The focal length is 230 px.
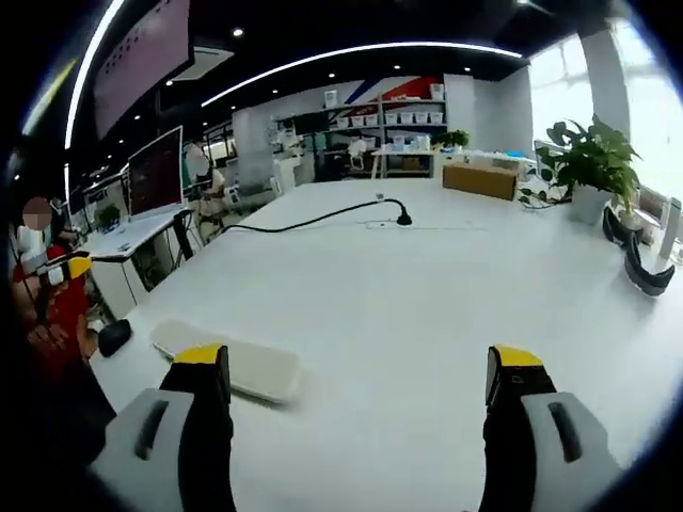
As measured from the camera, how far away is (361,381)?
7.63 inches

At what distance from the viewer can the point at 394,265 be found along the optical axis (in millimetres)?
377

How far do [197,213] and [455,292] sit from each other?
2761 mm

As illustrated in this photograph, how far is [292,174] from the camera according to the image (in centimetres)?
374.7

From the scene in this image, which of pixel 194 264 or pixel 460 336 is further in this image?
pixel 194 264

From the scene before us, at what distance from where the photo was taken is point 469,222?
506mm

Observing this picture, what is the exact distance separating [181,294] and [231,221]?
2.601 meters

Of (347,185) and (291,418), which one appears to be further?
(347,185)

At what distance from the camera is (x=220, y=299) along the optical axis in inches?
12.88

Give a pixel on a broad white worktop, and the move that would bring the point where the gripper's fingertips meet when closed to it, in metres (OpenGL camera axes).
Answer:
(427, 309), offset (0.083, -0.021, -0.145)

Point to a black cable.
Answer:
(310,221)

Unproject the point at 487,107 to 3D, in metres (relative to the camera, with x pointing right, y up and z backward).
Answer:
(3.187, 3.418, -3.884)

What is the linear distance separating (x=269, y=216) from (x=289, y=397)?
0.627 metres

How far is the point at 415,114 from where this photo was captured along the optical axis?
4672 mm

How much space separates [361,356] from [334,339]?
4.1cm

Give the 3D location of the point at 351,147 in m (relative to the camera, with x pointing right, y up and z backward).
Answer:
(-0.048, 2.398, -4.907)

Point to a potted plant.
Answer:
(589, 160)

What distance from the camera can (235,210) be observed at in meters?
2.356

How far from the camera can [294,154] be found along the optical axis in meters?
4.180

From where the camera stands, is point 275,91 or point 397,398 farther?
point 275,91

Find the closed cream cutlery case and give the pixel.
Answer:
[263, 373]
